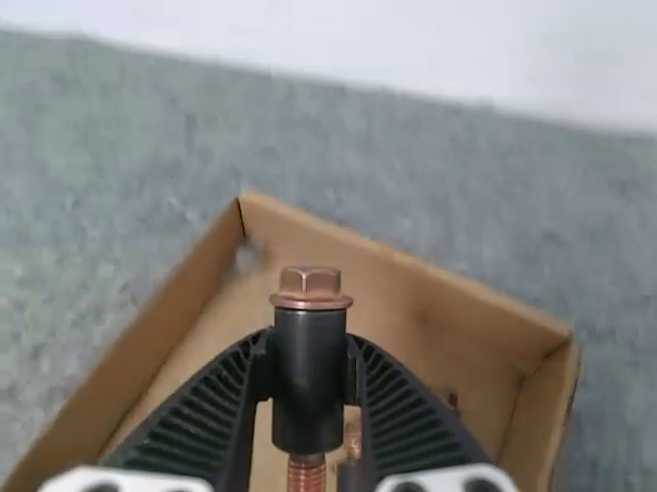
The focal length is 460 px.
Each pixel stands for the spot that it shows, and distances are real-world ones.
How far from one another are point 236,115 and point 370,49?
0.107 m

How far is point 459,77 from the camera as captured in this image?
336 millimetres

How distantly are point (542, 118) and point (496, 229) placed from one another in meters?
0.105

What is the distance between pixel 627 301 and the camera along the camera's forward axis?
26.9cm

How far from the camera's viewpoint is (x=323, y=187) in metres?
0.306

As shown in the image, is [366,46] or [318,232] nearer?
[318,232]

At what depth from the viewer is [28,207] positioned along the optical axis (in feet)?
0.982

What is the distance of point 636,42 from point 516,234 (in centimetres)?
13.6

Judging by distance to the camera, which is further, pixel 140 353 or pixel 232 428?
pixel 140 353

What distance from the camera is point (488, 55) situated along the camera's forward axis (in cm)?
31.7

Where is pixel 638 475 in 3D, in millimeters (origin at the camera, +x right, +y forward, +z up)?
(154, 226, -114)

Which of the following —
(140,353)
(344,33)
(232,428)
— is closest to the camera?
(232,428)

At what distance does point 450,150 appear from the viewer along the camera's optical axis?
0.318 metres

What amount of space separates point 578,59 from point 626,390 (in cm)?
20.4

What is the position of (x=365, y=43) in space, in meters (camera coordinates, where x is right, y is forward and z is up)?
(0.030, 0.332, 0.142)

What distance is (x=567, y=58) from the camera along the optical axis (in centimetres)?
30.3

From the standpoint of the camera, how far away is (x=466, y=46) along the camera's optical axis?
31.5cm

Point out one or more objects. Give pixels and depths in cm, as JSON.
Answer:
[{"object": "cardboard box", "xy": [482, 308], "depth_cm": 22.6}, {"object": "assembled bolt-and-sleeve", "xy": [308, 308], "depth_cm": 10.9}]
